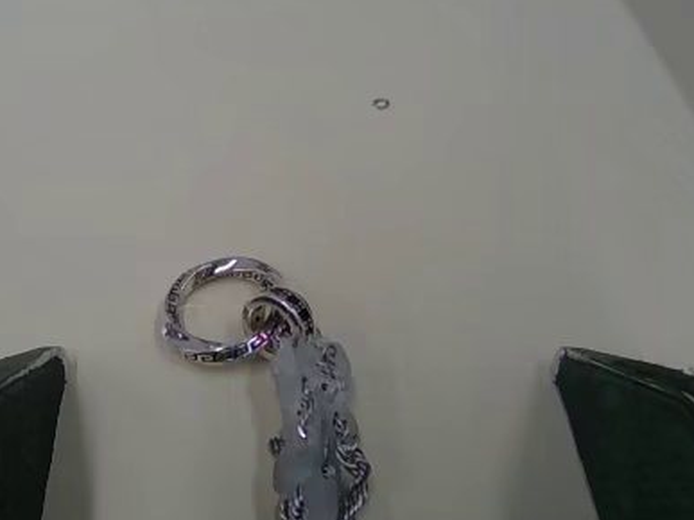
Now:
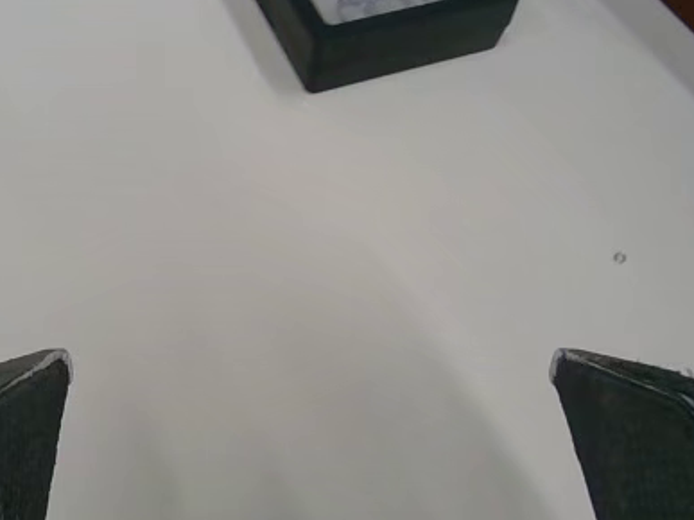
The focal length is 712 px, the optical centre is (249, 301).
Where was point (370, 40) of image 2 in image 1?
out of view
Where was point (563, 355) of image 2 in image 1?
on the gripper
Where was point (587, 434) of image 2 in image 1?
on the gripper
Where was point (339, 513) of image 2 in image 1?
out of view
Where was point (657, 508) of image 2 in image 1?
on the gripper
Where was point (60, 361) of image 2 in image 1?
on the gripper
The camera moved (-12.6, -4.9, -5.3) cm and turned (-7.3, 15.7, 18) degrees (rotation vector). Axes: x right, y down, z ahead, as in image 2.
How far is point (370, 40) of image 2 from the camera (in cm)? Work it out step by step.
In image 1: out of view, so can't triangulate
Depth ≈ 19.9 cm
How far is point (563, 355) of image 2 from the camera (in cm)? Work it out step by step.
In image 1: it moves with the camera, so can't triangulate
Depth ≈ 9.9 cm
